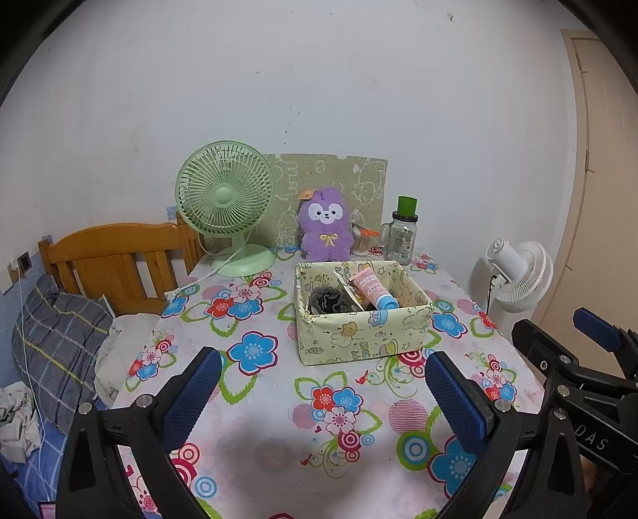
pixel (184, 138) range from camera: 21.8 inches.
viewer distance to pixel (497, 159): 26.0 inches.
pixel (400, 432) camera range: 10.0 inches.
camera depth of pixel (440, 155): 25.8 inches.
